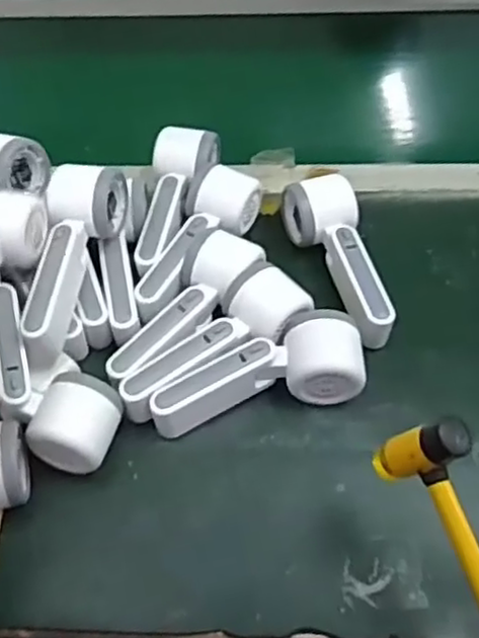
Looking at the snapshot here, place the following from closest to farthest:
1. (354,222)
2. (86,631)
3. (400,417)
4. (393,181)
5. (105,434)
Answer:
(86,631)
(105,434)
(400,417)
(354,222)
(393,181)

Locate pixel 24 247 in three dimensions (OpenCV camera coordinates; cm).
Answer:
(-16.7, -5.5, 54.1)

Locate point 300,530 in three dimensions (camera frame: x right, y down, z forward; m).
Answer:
(0.041, 0.146, 0.501)

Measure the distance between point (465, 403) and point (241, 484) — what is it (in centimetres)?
19.1

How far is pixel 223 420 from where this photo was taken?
54.7 centimetres

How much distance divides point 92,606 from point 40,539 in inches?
2.46

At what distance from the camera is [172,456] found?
0.53 meters

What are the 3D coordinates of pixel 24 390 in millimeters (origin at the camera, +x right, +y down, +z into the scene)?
(-154, 51, 504)

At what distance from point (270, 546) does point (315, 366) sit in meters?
0.13

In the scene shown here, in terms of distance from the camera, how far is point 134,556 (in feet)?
1.61

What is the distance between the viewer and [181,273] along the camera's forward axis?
0.59m

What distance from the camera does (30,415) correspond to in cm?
50.4

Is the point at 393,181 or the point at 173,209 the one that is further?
the point at 393,181

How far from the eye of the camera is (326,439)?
1.792 feet

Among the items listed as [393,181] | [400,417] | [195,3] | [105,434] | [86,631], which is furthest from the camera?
[195,3]

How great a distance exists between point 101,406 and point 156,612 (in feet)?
0.47

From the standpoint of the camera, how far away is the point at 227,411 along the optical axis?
0.55 m

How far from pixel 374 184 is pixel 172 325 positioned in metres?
0.27

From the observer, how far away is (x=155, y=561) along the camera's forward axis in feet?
1.60

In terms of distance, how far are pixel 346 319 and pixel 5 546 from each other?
302 millimetres

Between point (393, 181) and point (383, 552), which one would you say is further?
point (393, 181)

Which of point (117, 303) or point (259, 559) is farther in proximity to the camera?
point (117, 303)

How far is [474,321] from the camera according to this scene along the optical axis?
0.61 metres
